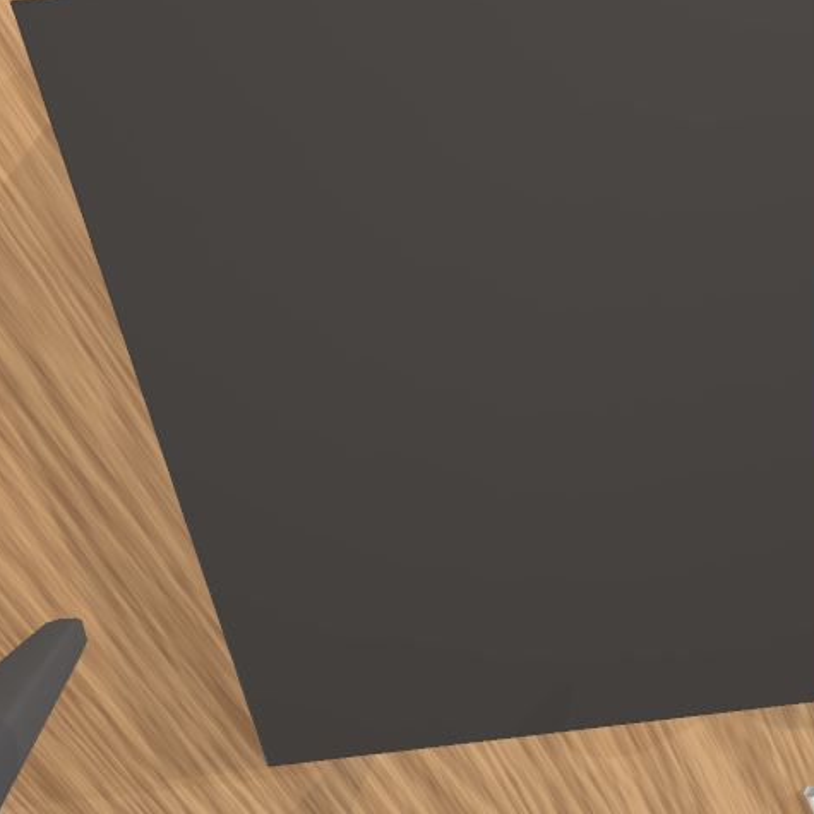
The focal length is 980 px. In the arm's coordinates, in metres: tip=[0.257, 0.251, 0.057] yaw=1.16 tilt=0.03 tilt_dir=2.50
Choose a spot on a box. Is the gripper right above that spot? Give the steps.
Box: at (473, 341)
Where the gripper would land: (516, 414)
Offset right in the image: about -0.007 m
Offset up in the image: about 0.013 m
Image right, in the arm's axes = (cos(yaw), sin(yaw)) = (cos(1.16), sin(1.16)) = (0.399, 0.917)
Image up, in the arm's axes = (-sin(yaw), cos(yaw)) = (-0.917, 0.399)
Move = offset right * image right + offset up * image up = -0.007 * (0.399, 0.917) + 0.013 * (-0.917, 0.399) = (-0.015, -0.001) m
New position = tip + move = (0.257, 0.251) + (-0.015, -0.001) = (0.242, 0.250) m
Distance to move = sqrt((-0.015)^2 + (-0.001)^2) = 0.015 m
Lined up (within 0.02 m)? 0.015 < 0.02, so yes
